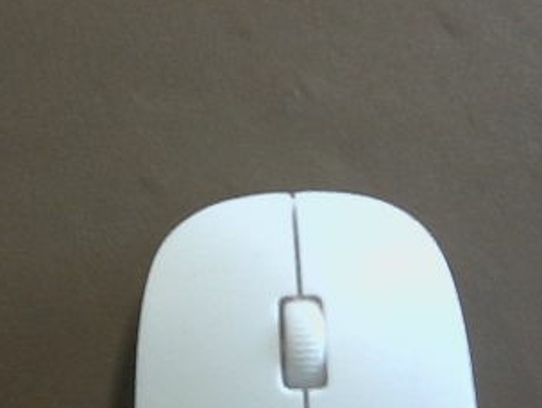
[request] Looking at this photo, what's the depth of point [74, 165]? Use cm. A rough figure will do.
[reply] Approximately 16 cm.
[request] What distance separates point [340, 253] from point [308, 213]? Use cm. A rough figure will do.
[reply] Around 1 cm.
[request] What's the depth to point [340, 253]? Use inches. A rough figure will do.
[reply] Approximately 6 in.
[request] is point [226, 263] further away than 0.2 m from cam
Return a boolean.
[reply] False
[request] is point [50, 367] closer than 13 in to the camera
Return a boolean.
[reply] True
